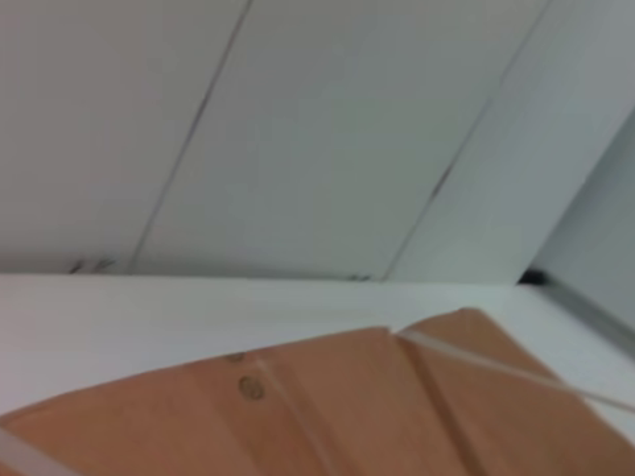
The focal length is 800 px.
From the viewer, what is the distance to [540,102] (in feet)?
3.448

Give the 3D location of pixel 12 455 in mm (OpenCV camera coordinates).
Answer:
(-176, 126, 468)

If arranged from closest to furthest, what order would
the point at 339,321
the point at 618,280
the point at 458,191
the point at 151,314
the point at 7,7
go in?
the point at 7,7, the point at 151,314, the point at 339,321, the point at 458,191, the point at 618,280

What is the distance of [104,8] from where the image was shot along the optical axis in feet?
2.034

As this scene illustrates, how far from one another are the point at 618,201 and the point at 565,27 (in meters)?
0.390

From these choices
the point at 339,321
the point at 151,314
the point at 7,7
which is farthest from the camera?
the point at 339,321

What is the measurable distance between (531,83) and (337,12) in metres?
0.358

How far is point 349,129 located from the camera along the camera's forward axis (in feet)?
2.837

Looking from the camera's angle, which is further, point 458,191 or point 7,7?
point 458,191

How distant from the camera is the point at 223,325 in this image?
778 mm

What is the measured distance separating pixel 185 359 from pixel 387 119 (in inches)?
14.25

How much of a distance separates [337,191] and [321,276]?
12.9 cm

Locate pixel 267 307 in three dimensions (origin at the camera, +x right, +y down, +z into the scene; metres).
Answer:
(-0.053, 0.075, 0.852)

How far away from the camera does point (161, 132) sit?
72.0 centimetres

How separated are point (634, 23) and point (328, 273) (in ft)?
1.726

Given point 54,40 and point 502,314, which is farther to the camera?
point 502,314

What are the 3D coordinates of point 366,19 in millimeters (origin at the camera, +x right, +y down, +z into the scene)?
(47, -212, 784)

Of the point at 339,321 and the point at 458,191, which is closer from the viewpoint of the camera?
the point at 339,321

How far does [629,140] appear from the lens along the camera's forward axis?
1.258 m

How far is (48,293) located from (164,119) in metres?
0.182

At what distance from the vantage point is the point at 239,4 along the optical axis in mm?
689

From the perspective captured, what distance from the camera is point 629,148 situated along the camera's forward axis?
125.9cm

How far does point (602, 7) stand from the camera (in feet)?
3.303
